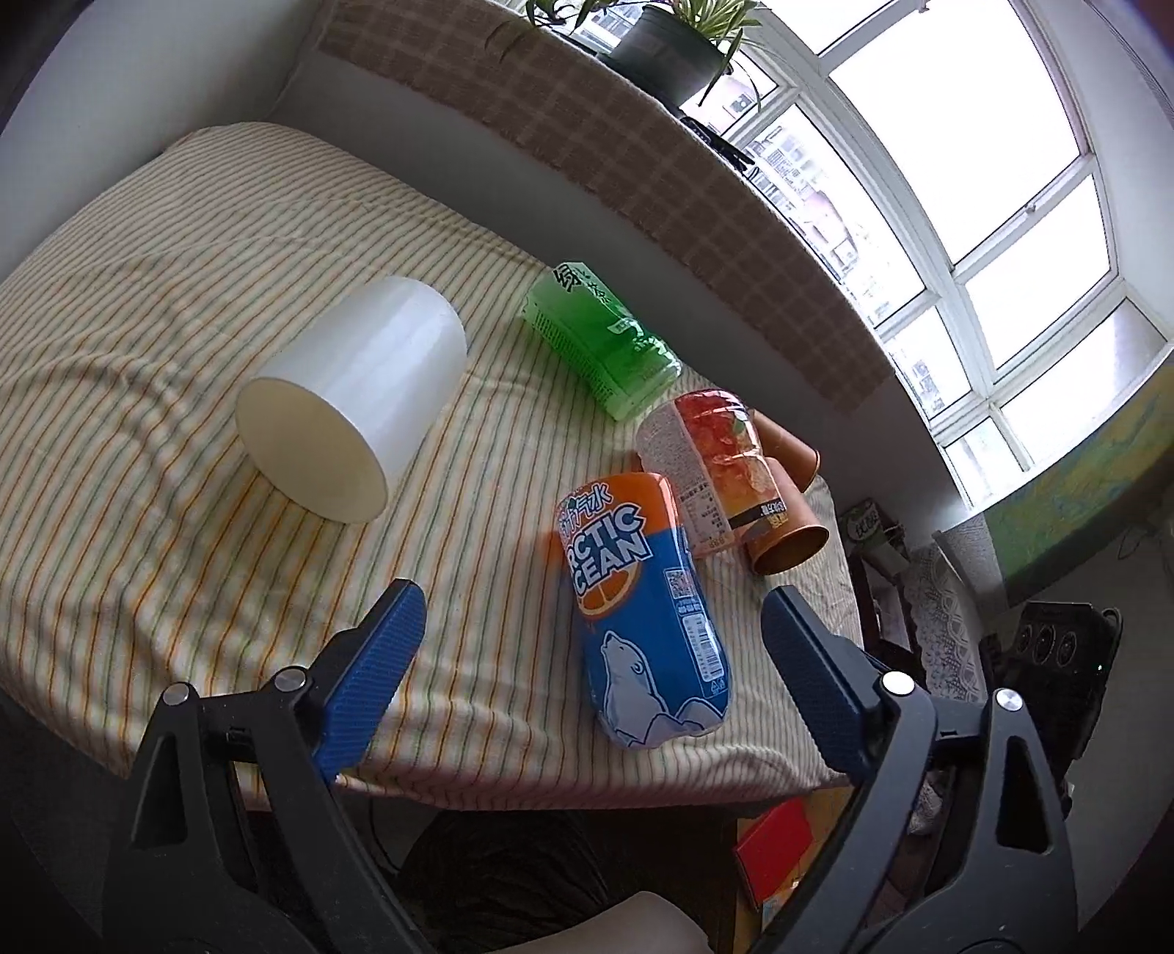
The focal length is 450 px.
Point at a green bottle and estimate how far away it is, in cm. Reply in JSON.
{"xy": [625, 365], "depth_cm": 30.0}
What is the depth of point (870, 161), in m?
0.908
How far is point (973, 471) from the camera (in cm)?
169.8
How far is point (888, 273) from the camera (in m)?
1.215
